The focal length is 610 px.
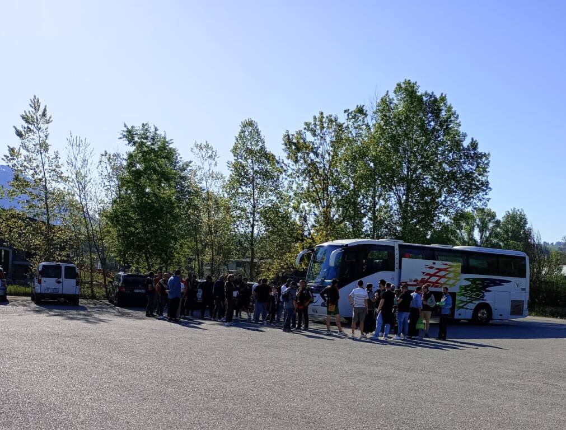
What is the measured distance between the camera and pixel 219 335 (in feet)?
55.1

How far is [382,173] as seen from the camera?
42.4 m

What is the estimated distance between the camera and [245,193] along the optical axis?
43844 millimetres

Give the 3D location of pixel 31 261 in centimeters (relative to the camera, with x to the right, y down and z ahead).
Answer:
(-1633, 304, 3941)

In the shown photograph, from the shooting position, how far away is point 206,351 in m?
12.9

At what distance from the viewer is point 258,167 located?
144 feet

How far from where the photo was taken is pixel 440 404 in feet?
27.2

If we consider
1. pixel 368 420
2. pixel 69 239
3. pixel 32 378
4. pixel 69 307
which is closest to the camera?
pixel 368 420

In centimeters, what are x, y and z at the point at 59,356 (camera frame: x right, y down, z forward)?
(-403, 256, 1095)

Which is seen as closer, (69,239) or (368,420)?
(368,420)

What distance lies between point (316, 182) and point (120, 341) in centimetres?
2962

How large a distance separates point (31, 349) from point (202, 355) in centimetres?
332

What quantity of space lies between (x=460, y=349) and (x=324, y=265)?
9.35 meters

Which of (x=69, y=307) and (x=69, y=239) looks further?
(x=69, y=239)

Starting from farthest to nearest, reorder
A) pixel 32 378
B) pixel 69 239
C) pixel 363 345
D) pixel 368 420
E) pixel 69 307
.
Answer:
1. pixel 69 239
2. pixel 69 307
3. pixel 363 345
4. pixel 32 378
5. pixel 368 420

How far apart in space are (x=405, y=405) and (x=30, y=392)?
4.89m

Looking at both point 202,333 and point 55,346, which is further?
point 202,333

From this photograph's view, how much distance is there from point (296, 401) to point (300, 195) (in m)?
34.9

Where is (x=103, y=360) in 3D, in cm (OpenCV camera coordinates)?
(-320, 259, 1080)

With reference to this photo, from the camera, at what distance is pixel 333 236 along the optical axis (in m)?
39.2

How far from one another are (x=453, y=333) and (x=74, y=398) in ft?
58.9

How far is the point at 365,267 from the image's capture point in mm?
24891

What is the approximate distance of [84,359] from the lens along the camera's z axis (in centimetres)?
1076
